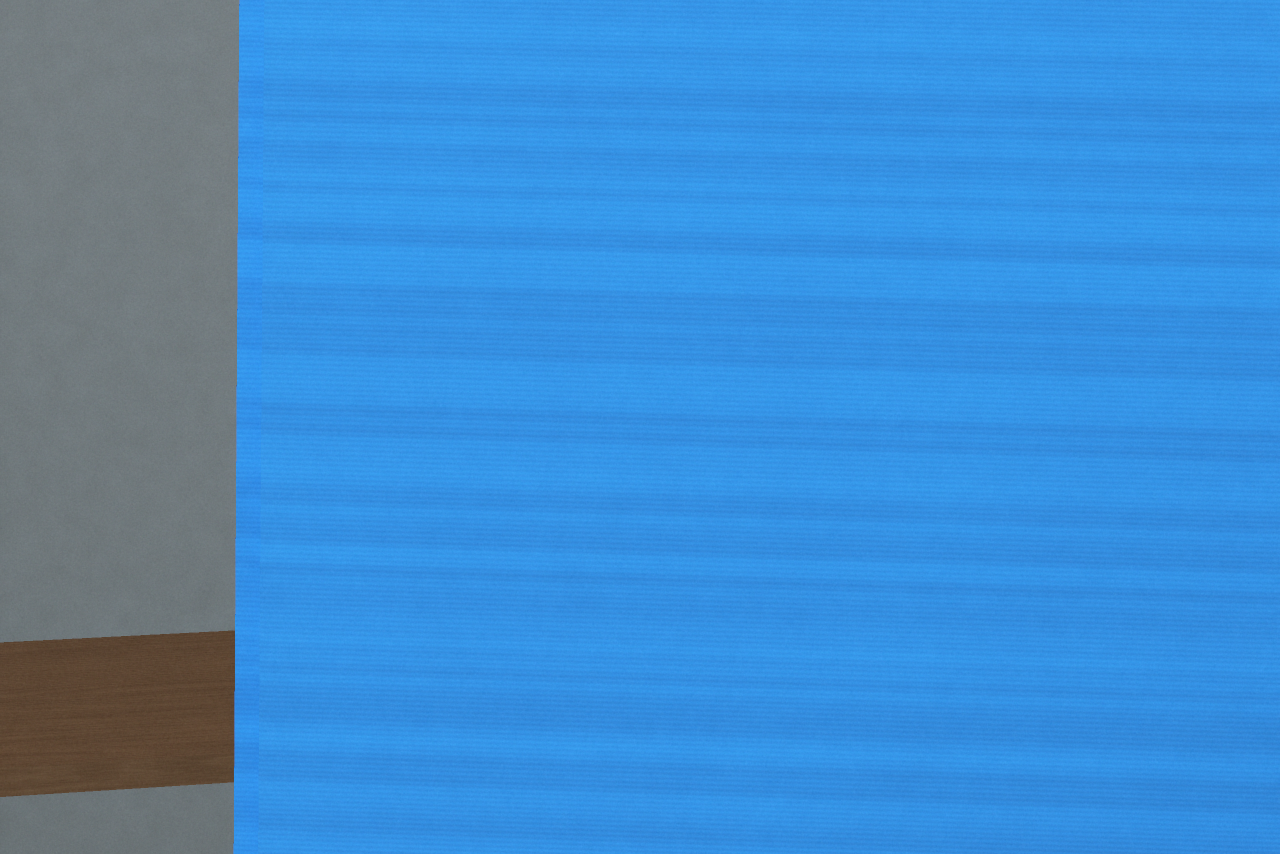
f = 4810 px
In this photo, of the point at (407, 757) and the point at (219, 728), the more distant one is the point at (219, 728).
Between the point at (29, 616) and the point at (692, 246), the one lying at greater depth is the point at (29, 616).
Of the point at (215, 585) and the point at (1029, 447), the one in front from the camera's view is the point at (1029, 447).
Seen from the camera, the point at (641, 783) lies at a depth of 56.6 centimetres.
